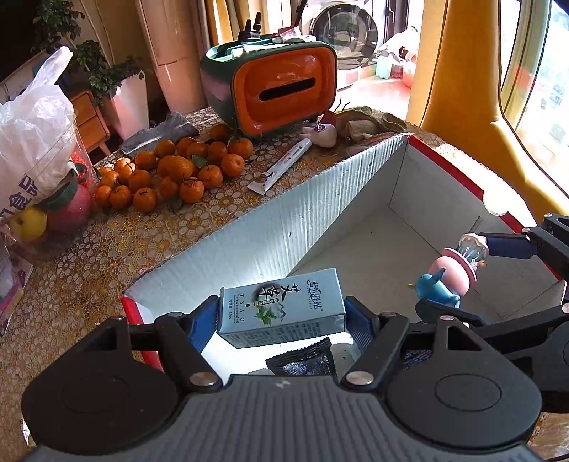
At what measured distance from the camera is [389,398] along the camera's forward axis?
48 millimetres

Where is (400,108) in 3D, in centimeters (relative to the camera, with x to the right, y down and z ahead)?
(83.1, -89.1, 157.5)

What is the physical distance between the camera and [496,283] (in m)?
0.20

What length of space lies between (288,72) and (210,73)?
11.6 cm

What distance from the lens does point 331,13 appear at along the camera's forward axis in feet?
3.69

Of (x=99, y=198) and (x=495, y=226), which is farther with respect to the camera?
(x=99, y=198)

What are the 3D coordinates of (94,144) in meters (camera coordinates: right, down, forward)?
(-1.017, -0.497, 1.120)

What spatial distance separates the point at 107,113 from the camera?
3.625 feet

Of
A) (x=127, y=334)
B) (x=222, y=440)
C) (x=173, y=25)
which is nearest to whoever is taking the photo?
(x=222, y=440)

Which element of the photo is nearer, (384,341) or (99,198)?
(384,341)

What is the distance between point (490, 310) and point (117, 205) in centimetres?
49.6

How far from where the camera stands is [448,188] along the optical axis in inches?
8.23

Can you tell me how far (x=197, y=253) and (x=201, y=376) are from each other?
0.376 feet

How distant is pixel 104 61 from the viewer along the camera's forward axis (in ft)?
3.17

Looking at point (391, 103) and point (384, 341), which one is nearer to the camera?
point (384, 341)

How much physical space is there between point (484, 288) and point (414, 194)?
0.13 m

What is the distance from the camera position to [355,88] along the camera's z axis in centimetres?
173.7

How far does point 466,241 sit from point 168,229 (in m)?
0.32

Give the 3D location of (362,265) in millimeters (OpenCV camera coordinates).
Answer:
(83, 30, 264)

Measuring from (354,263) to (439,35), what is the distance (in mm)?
614

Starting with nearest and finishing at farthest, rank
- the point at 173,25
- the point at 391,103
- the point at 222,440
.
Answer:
the point at 222,440 < the point at 173,25 < the point at 391,103

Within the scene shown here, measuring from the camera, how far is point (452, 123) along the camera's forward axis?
1.543 feet

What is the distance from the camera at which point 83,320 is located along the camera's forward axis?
24.3 centimetres
